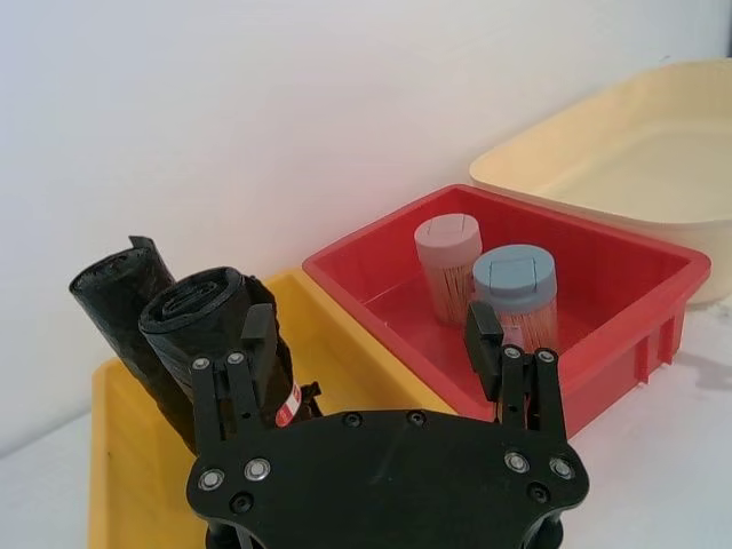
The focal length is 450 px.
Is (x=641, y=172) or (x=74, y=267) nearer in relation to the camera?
(x=74, y=267)

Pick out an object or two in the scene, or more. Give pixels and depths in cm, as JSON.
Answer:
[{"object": "plain black roll", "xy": [113, 300], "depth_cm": 22.7}, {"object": "yellow bin", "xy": [113, 470], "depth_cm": 25.3}, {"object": "garbage bag", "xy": [204, 335], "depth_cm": 17.8}]

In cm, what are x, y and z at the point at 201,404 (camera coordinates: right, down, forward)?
(-5.0, 4.2, 13.7)

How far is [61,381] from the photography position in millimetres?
382

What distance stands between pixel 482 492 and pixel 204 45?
0.369 metres

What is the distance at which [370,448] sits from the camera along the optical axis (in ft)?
0.356

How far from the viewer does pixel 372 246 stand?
0.406 metres

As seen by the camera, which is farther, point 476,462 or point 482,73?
point 482,73

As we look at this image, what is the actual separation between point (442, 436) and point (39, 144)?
0.355m

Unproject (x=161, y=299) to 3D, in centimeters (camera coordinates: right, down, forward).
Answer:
(-9.0, 1.4, 19.6)

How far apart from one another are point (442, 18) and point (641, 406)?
380 millimetres

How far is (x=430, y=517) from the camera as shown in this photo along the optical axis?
9.4cm

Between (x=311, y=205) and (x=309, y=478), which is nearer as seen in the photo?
(x=309, y=478)

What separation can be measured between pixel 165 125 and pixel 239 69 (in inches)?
2.98

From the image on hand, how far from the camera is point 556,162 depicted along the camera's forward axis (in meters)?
0.513

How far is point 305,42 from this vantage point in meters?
0.386

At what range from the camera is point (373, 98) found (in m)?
0.436

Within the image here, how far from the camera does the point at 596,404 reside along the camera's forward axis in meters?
0.263
